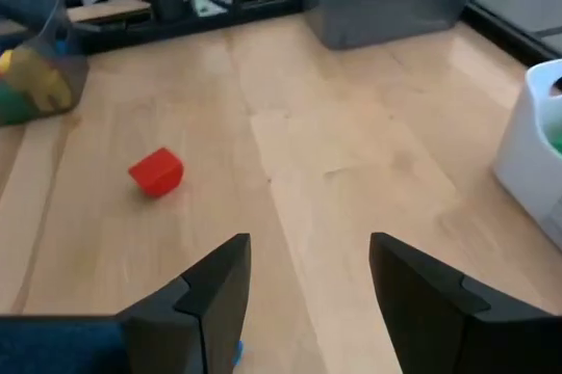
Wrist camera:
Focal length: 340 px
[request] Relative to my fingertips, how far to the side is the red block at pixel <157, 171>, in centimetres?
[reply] 10.7 centimetres to the left
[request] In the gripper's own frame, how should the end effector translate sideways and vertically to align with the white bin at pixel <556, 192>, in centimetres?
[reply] 16.8 centimetres to the right / 2.1 centimetres down
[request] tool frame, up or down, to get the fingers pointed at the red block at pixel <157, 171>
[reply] down
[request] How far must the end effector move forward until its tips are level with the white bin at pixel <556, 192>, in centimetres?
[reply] 10.3 centimetres
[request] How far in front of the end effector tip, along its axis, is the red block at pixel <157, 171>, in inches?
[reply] 6.6 inches
